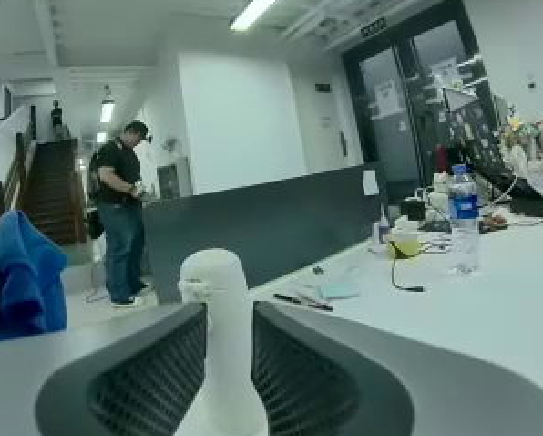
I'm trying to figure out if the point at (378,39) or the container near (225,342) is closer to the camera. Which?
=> container near (225,342)
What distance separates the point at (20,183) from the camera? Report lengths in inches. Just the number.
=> 159.2
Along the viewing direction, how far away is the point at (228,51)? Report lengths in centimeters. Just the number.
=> 267.1
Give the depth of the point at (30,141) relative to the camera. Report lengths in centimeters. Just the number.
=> 405.3
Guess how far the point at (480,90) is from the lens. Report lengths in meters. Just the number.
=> 2.589
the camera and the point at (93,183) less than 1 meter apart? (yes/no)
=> no
